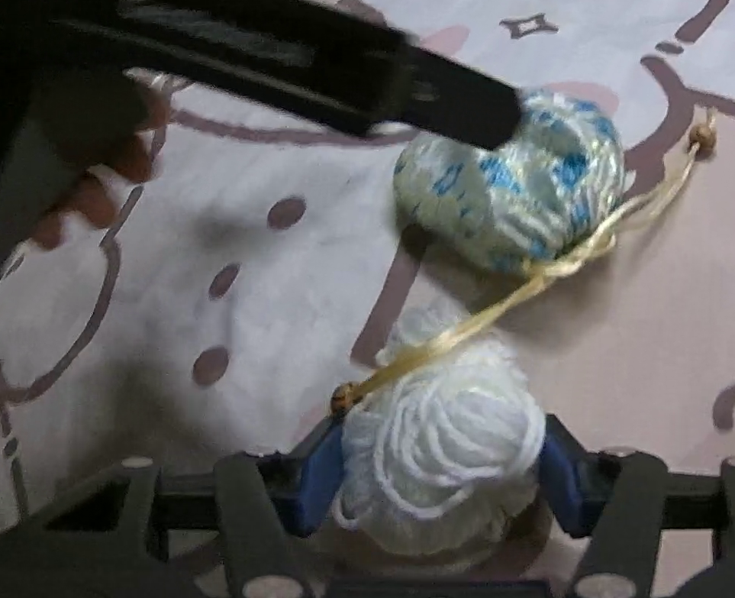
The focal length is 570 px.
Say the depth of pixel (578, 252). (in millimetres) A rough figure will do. 170 millimeters.
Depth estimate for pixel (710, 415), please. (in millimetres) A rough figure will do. 152 millimeters.
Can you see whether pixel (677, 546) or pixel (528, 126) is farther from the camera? Pixel (528, 126).
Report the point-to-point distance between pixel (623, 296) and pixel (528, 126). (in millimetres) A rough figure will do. 73 millimeters.
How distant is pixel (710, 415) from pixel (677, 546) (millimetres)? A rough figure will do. 44 millimeters.
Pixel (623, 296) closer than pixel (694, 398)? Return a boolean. False
